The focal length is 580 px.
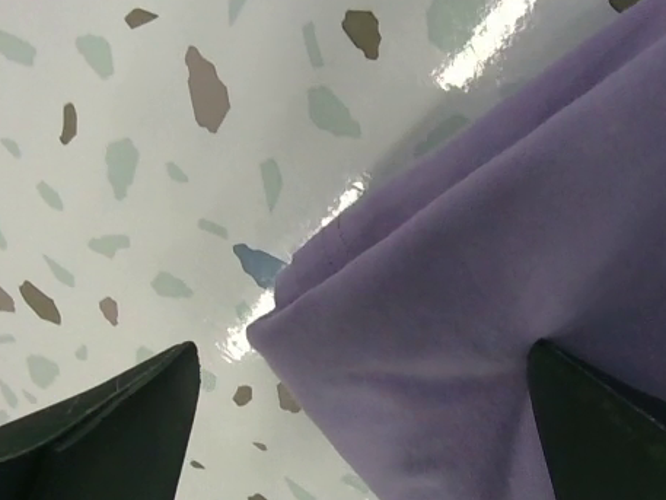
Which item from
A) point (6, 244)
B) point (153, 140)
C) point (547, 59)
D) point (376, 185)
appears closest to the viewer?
point (547, 59)

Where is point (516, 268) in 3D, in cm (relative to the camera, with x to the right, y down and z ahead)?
(4.4, 0.5, 13.4)

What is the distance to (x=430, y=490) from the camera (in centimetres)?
16.3

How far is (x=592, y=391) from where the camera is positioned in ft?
0.35

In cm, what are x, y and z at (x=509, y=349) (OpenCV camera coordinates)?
(4.5, 2.5, 14.1)

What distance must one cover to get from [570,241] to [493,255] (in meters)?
0.02

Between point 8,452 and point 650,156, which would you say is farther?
point 650,156

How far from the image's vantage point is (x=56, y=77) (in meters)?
0.18

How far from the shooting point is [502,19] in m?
0.13

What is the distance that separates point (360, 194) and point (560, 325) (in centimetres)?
6.2

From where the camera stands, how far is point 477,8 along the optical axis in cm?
13.1

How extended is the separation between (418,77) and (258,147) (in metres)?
0.05

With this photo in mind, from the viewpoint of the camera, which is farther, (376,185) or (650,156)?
(376,185)

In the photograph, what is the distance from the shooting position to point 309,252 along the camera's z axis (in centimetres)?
16.6

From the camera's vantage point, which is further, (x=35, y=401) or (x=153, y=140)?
(x=35, y=401)

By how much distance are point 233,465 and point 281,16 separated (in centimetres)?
15.6

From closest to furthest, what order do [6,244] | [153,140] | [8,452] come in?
[8,452] < [153,140] < [6,244]

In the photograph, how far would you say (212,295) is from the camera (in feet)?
0.62

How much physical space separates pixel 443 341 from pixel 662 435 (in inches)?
2.65

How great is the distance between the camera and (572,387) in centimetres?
11.6

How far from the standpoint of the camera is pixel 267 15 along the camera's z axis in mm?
152

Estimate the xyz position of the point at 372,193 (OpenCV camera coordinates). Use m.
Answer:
(0.011, -0.015, 0.154)
